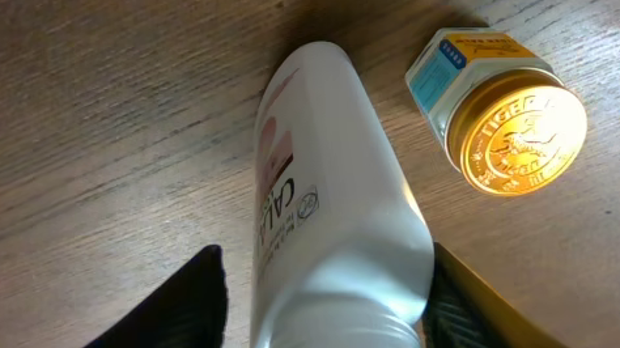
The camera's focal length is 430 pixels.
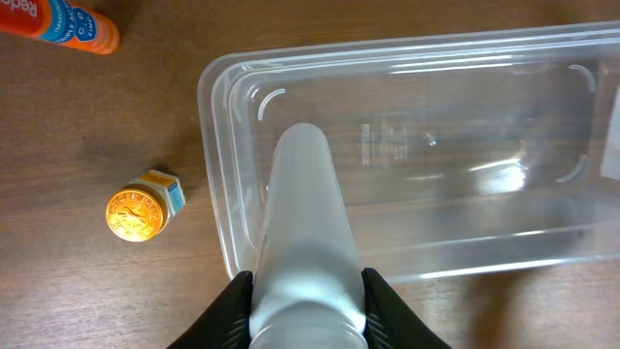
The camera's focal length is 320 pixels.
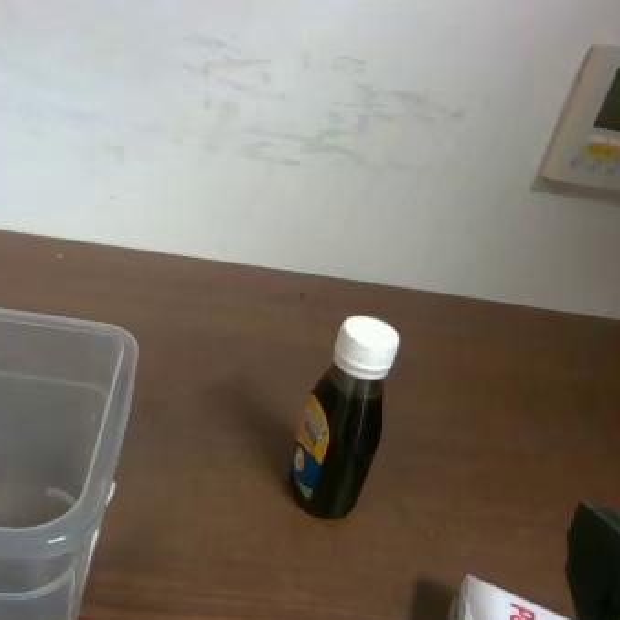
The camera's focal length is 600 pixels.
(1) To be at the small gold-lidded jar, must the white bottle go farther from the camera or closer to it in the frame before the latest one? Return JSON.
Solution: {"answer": "farther"}
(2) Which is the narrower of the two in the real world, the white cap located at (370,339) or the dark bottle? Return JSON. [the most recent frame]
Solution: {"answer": "white cap"}
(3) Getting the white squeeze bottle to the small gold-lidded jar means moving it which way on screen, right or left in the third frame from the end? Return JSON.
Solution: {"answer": "right"}
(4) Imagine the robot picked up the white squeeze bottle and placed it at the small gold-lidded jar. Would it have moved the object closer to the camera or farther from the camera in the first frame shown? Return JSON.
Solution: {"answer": "farther"}
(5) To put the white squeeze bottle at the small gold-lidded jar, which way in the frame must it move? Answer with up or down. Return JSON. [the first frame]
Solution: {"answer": "up"}
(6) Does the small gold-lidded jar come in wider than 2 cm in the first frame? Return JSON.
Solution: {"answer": true}
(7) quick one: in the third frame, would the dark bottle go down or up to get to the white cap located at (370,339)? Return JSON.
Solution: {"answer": "up"}
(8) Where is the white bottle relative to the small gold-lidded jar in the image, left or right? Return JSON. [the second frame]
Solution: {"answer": "right"}
